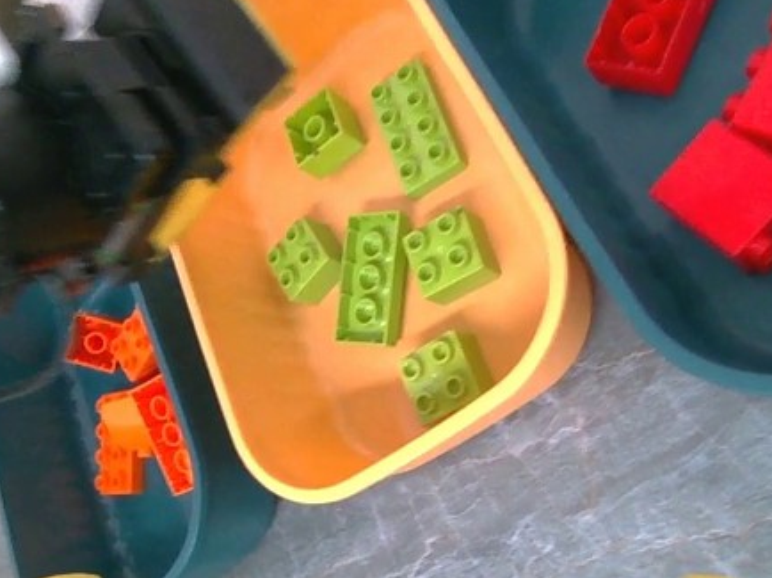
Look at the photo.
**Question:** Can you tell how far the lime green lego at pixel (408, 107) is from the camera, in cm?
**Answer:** about 33.2 cm

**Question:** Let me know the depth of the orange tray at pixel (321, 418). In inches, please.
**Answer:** about 13.5 in

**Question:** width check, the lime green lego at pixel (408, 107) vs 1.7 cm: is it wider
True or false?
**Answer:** true

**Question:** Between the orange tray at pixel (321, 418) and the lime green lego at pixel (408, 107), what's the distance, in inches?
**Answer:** about 6.2 in

